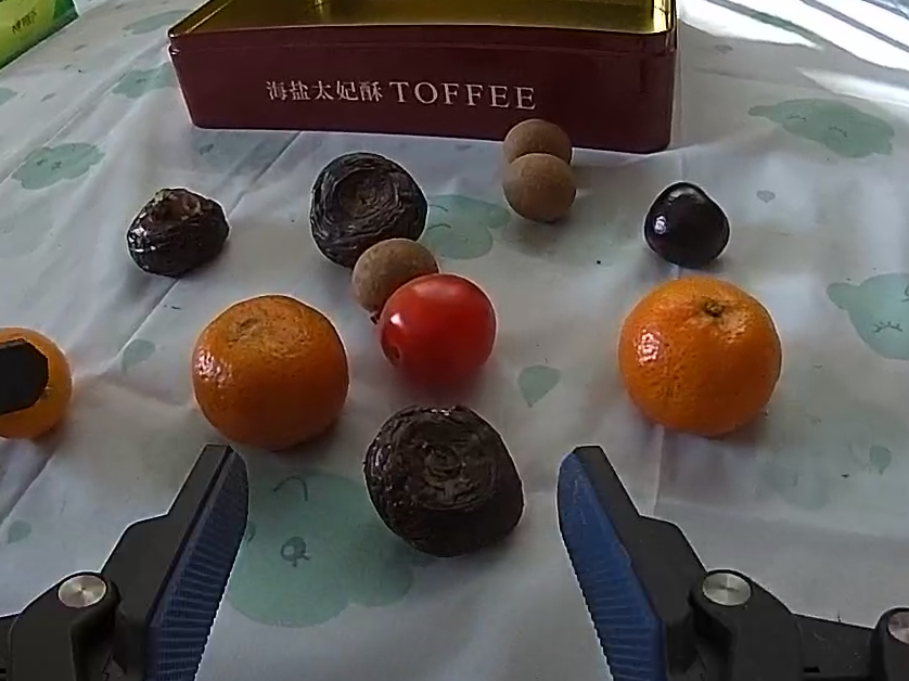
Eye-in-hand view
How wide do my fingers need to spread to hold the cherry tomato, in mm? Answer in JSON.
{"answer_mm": 29}
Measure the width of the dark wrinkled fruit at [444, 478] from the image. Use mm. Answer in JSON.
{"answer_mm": 32}
